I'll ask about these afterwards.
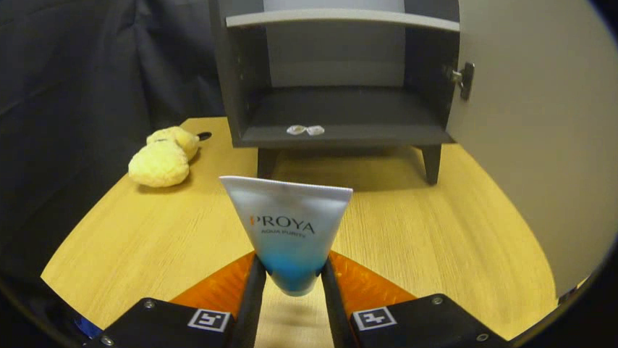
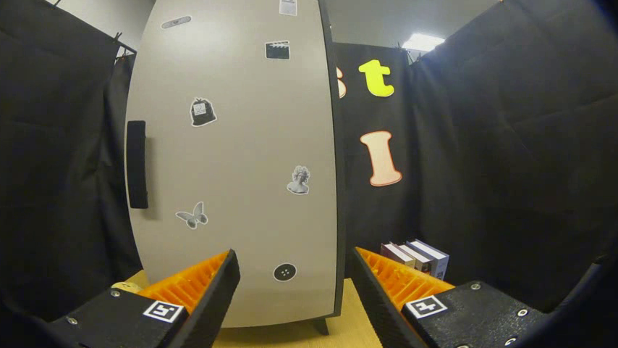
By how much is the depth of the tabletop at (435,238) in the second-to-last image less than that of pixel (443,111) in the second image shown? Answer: 0.724 meters
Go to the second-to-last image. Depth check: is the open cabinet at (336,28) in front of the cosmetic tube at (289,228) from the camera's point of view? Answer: No
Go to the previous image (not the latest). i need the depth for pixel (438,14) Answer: About 0.277 meters
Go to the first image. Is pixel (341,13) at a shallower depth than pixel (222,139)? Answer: Yes
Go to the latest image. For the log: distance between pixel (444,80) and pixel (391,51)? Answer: About 0.472 meters
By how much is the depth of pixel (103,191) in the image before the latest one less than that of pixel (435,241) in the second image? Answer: 0.351 meters
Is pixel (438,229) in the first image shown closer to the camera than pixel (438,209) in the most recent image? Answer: Yes
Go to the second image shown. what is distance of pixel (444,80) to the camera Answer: About 0.996 meters
